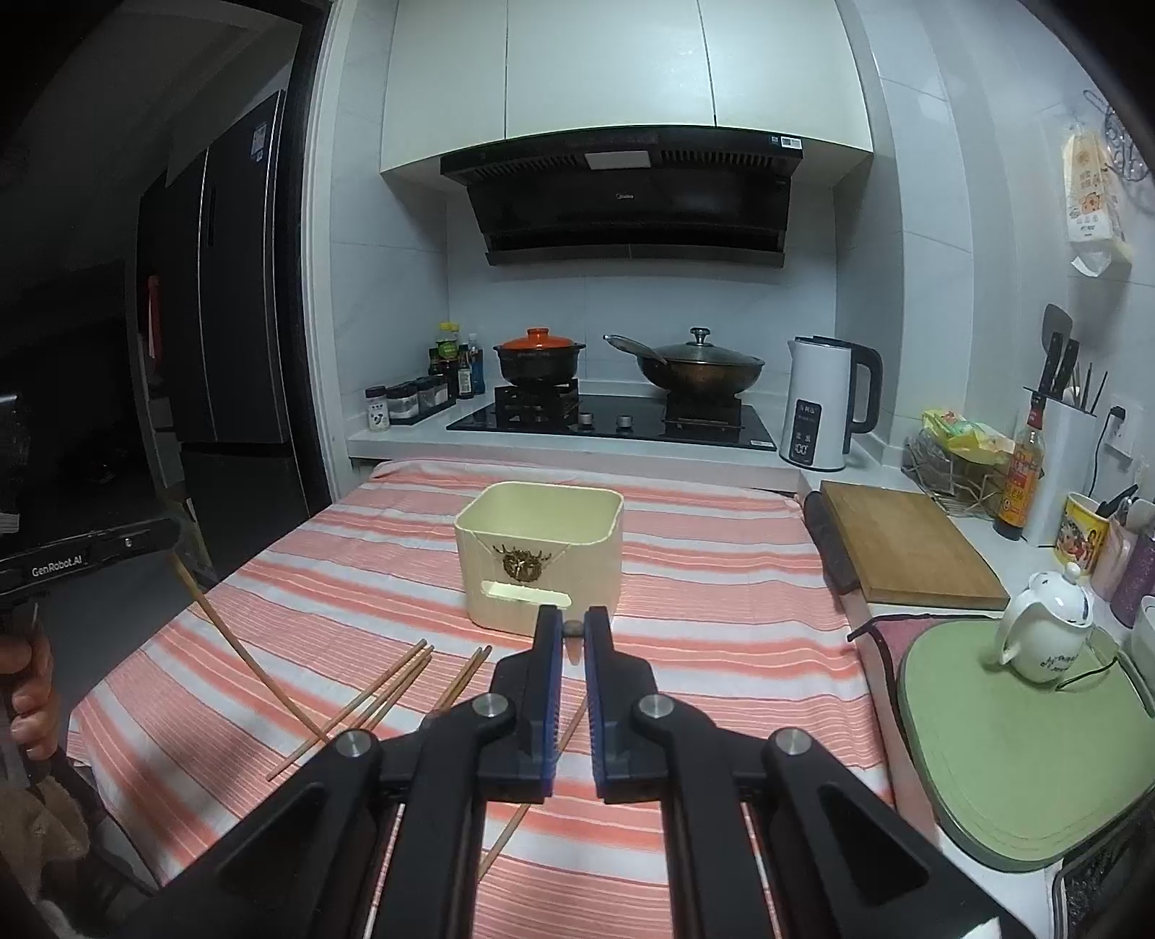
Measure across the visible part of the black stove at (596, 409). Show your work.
True size ≈ 68.9 cm
Opposite edges: (492, 403), (760, 420)
Apparent size = sqrt((760 - 492)^2 + (420 - 403)^2) = 269 px
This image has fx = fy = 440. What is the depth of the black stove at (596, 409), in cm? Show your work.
Depth = focal length * true size / apparent size = 440 * 68.9 / 269 = 112.7 cm
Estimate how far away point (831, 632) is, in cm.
41.9
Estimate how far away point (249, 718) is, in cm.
31.6
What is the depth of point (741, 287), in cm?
114.1
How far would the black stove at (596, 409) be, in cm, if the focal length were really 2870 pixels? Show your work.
Depth = focal length * true size / apparent size = 2870 * 68.9 / 269 = 735.1 cm
